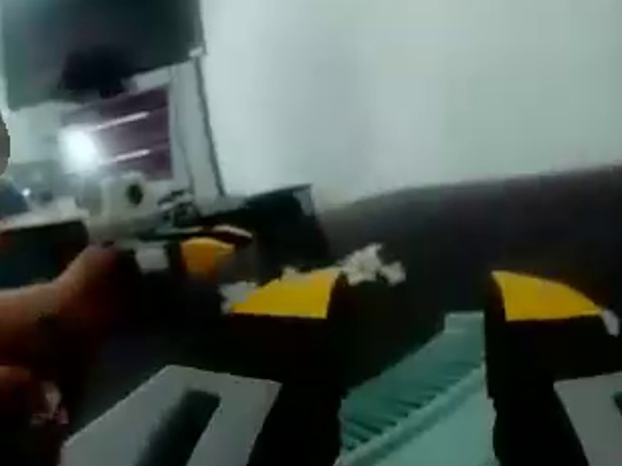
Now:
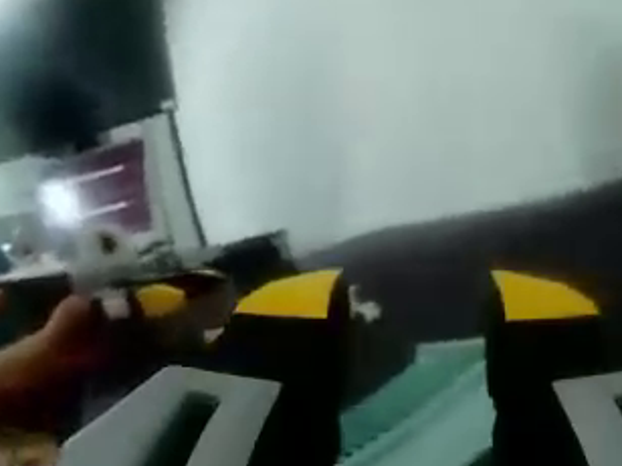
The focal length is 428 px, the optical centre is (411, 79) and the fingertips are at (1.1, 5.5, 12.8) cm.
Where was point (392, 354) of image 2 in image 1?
[420, 320]
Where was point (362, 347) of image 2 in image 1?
[386, 314]
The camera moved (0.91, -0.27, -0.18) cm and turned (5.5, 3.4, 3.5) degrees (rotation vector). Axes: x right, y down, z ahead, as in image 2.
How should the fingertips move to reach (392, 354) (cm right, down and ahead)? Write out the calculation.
Match in image 1: (420, 320)
Lens distortion: too large to triangulate
Depth ~ 26.1 cm
Right of the camera ~ -1.3 cm
Down from the camera ~ 19.7 cm
Offset = (right, down, depth) - fingertips = (-1.3, 19.7, 26.1) - (1.1, 5.5, 12.8) = (-2.4, 14.2, 13.3) cm
Would closing now pinch that exact spot? no
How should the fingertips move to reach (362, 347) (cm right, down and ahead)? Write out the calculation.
Match in image 1: (386, 314)
Lens distortion: too large to triangulate
Depth ~ 29.1 cm
Right of the camera ~ -3.9 cm
Down from the camera ~ 21.4 cm
Offset = (right, down, depth) - fingertips = (-3.9, 21.4, 29.1) - (1.1, 5.5, 12.8) = (-5.0, 15.9, 16.3) cm
Would closing now pinch that exact spot? no
